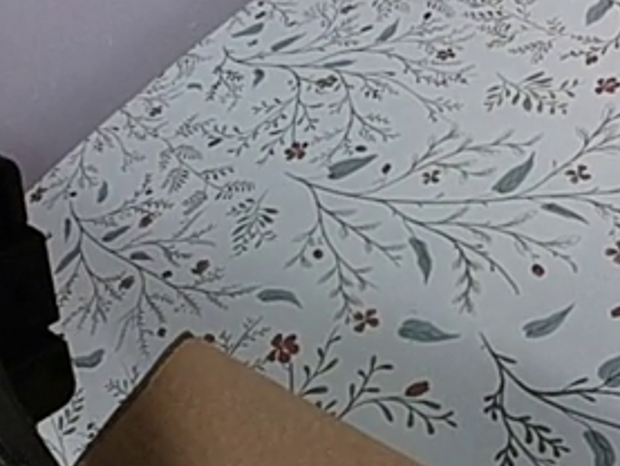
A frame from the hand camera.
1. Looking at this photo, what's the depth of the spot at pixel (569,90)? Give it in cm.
44.7 cm.
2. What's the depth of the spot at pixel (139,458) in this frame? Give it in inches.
5.3 in.
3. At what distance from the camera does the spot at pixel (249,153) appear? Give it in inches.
21.1 in.
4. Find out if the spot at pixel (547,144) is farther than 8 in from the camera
Yes.
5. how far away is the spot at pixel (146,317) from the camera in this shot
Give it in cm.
45.9 cm.
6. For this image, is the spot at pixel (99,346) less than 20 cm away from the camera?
No.
